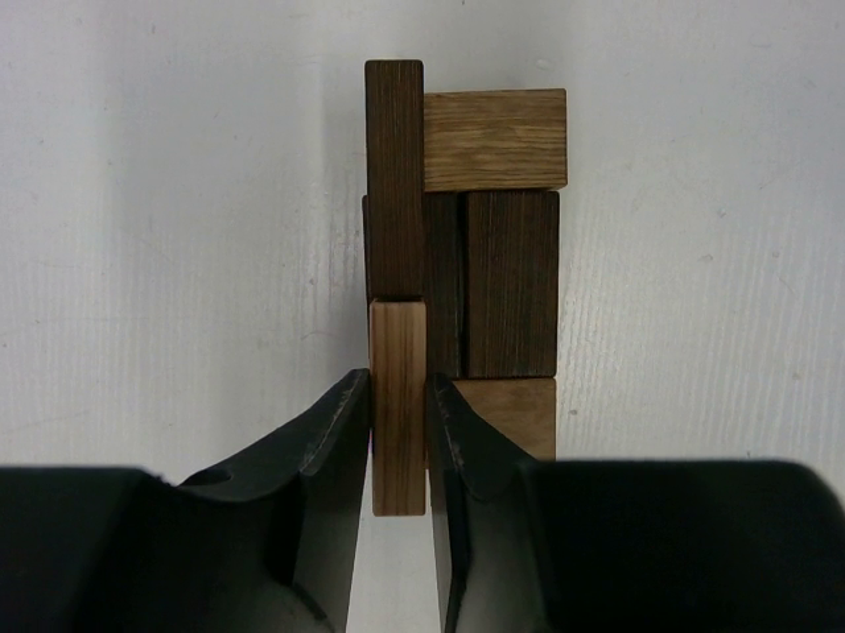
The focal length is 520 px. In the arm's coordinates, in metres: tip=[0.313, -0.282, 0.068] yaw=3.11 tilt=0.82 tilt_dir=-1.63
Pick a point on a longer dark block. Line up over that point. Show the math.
Longer dark block: pixel (511, 224)
Going straight down, the gripper lands at: (398, 383)
Gap right in the image: about 0.035 m
Gap up in the image: about 0.047 m
Image right, in the arm's axes = (cos(yaw), sin(yaw)) = (cos(3.11), sin(3.11)) = (-1.000, 0.032)
Image up, in the arm's axes = (-sin(yaw), cos(yaw)) = (-0.032, -1.000)
Move = gap right * image right + gap up * image up = 0.035 * (-1.000, 0.032) + 0.047 * (-0.032, -1.000) = (-0.037, -0.046) m
New position = tip + move = (0.313, -0.282) + (-0.037, -0.046) = (0.276, -0.328) m
Length of the move = sqrt((-0.037)^2 + (-0.046)^2) = 0.059 m
Lined up to begin with (within 0.02 m)? 0.059 >= 0.02, so no
